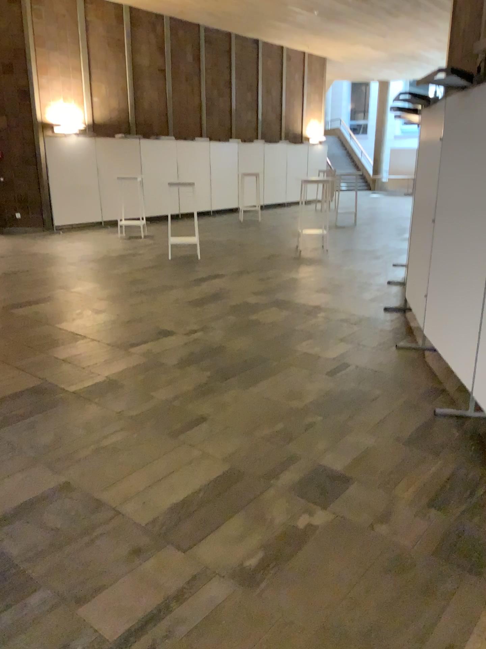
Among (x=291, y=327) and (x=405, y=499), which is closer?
(x=405, y=499)

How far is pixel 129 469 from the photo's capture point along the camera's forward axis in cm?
272

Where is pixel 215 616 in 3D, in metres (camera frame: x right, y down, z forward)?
(-0.09, 1.01, 1.82)

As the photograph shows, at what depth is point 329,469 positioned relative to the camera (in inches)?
108

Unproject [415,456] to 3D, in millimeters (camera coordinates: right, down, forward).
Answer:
(915, 733, 2846)

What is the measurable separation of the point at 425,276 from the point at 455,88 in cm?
134

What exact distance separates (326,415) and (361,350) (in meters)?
1.24

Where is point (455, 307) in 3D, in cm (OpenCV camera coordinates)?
(146, -7, 369)

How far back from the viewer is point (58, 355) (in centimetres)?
424

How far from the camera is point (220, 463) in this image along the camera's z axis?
110 inches

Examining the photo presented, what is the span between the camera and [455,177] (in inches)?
145

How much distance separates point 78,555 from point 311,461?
4.06 feet

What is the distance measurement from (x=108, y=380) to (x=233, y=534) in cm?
182

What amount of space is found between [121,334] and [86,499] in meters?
2.37

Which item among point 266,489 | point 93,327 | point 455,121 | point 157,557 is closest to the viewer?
point 157,557

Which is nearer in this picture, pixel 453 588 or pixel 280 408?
pixel 453 588

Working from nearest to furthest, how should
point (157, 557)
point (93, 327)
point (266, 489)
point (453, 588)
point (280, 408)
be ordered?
point (453, 588) → point (157, 557) → point (266, 489) → point (280, 408) → point (93, 327)

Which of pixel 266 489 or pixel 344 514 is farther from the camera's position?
pixel 266 489

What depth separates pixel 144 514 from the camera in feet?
7.81

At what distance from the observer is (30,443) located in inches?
117

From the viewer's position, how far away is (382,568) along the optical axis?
6.82ft

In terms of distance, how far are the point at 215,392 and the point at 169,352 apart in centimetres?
87

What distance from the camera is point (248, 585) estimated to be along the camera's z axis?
6.51 feet
